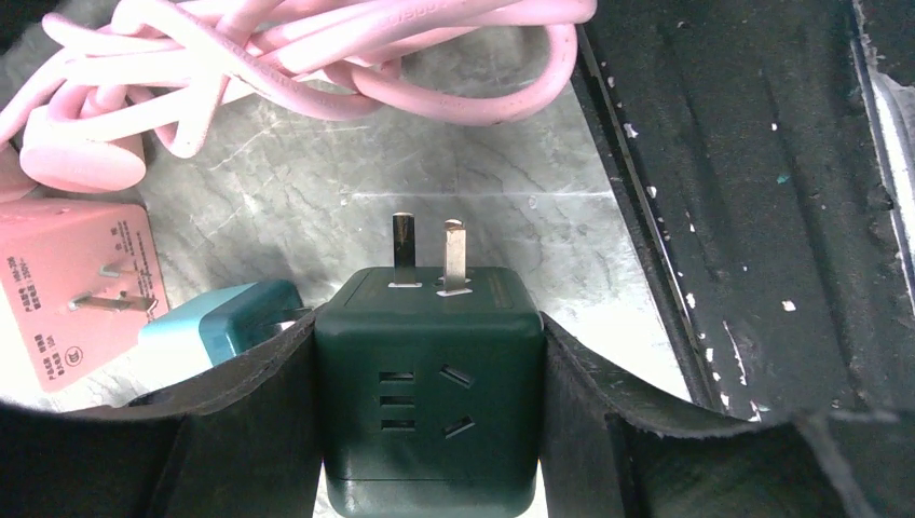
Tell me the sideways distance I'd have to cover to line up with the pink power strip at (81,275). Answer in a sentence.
To line the gripper up with the pink power strip at (81,275), it needs to move 13.4 cm left.
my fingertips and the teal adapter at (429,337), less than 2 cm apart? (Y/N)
N
